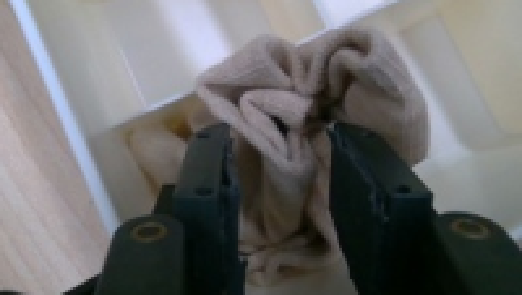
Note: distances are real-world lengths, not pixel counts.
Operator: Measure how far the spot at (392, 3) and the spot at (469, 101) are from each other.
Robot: 7 cm
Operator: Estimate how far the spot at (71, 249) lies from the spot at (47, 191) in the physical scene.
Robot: 2 cm
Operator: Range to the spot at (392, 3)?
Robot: 12 cm
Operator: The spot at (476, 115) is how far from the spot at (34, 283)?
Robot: 17 cm
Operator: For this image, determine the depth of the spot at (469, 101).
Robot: 17 cm
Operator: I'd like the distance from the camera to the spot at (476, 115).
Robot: 17 cm
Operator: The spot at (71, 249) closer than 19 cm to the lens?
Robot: yes
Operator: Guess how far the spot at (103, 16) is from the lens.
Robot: 16 cm
